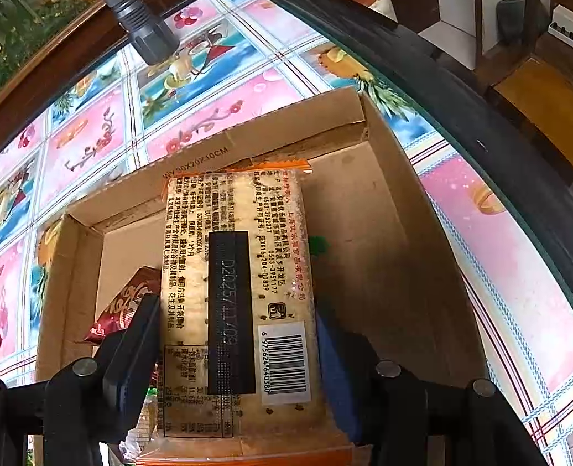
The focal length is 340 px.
The orange-edged cracker packet at x=236, y=274 is how far from the camera?
About 4.7 inches
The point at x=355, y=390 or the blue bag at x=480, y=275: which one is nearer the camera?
Not in the image
From where this photo was taken, how far away is the point at x=262, y=96?
About 9.3 inches
